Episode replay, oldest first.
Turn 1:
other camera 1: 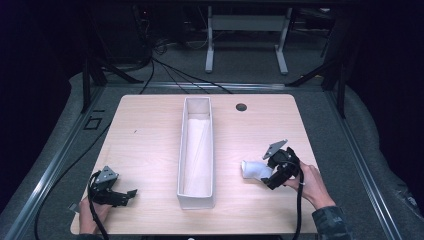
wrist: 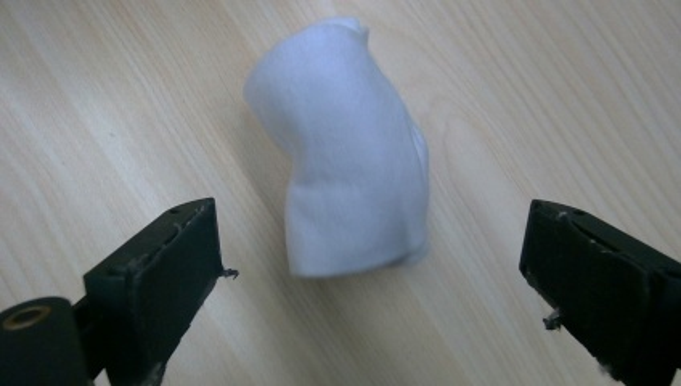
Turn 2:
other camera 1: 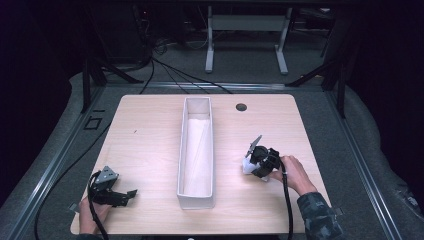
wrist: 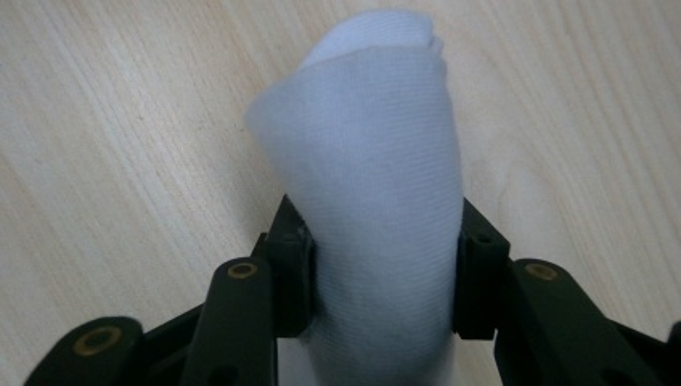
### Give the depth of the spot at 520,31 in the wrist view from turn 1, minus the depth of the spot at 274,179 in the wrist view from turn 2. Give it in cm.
7.7 centimeters.

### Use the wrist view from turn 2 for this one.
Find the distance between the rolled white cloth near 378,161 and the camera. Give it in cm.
7.4 centimeters.

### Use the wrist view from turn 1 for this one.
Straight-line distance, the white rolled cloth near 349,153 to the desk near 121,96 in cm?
10.9 centimeters.

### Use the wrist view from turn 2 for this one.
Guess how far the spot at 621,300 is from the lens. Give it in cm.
13.8 centimeters.

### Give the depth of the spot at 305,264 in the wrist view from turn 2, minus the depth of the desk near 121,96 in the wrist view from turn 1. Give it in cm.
-7.3 centimeters.

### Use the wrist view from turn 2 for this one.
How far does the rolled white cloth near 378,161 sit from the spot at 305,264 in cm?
2.8 centimeters.

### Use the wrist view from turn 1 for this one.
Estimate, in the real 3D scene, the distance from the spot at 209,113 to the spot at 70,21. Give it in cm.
7.1 centimeters.

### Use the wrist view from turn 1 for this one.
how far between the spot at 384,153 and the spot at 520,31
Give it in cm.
13.8 centimeters.

